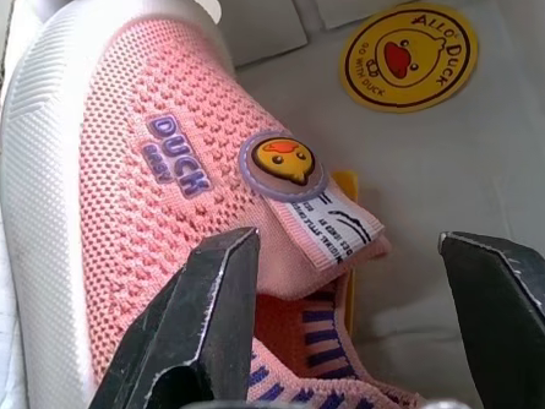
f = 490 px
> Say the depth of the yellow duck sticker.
Approx. 6.6 inches
